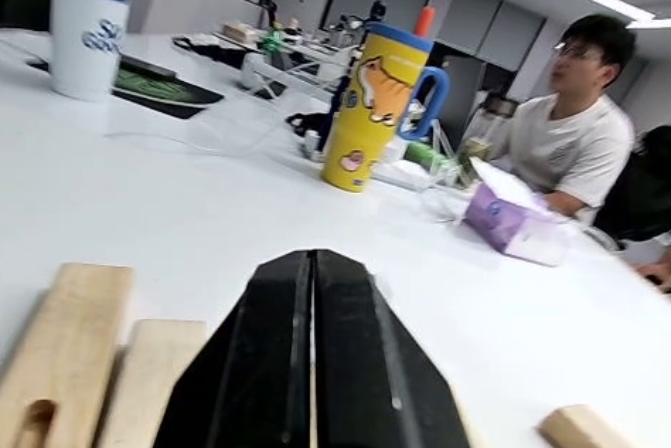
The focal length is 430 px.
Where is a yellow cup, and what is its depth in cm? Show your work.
Position in the image: (390, 74)
Edges: (359, 192), (416, 36)
Apparent size = sqrt((416 - 359)^2 + (192 - 36)^2) = 166 px
True size: about 20.8 cm
Depth = focal length * true size / apparent size = 430 * 20.8 / 166 = 53.9 cm
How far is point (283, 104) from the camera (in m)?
1.028
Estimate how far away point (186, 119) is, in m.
0.639
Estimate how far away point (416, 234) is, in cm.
53.4
